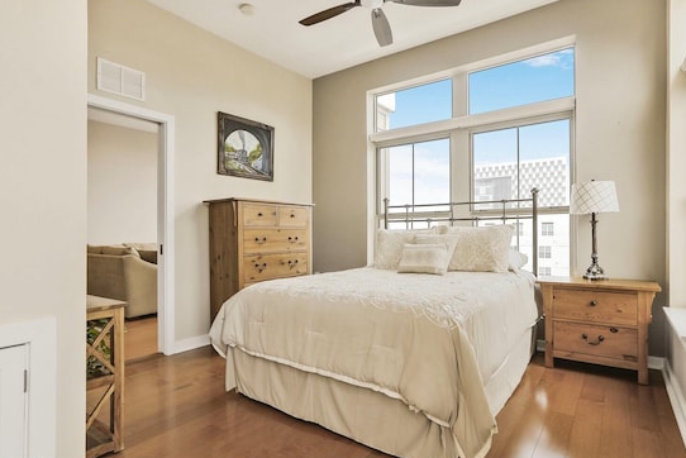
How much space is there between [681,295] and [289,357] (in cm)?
262

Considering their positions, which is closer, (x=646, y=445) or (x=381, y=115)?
(x=646, y=445)

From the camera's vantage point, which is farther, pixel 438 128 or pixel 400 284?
pixel 438 128

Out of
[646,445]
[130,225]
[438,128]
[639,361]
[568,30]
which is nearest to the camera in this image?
[646,445]

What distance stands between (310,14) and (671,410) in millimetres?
3911

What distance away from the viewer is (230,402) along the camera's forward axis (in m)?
2.42

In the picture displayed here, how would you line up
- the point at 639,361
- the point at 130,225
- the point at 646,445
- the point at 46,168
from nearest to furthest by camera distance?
the point at 46,168
the point at 646,445
the point at 639,361
the point at 130,225

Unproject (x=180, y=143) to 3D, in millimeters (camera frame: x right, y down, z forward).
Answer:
(-1485, -786, 3623)

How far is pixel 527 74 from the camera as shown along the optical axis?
3622mm

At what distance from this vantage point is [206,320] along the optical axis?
3.83 metres

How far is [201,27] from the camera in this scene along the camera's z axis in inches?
148

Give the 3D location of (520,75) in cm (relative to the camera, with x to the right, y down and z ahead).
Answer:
(171, -148, 366)

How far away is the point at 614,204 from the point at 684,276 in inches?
24.7

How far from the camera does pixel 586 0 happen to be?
3.15m

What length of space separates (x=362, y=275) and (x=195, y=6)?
2.74 meters

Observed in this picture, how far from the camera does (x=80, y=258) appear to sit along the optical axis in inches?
45.6

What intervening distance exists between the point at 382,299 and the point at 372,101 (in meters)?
3.34

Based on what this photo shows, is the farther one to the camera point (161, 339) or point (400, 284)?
point (161, 339)

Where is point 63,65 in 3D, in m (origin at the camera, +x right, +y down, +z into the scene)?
(-0.77, -0.46, 1.11)

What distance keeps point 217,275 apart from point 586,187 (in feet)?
10.5

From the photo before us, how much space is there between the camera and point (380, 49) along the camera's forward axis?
423cm

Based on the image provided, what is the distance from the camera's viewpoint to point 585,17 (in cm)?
316

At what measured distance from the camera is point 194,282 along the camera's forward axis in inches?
147
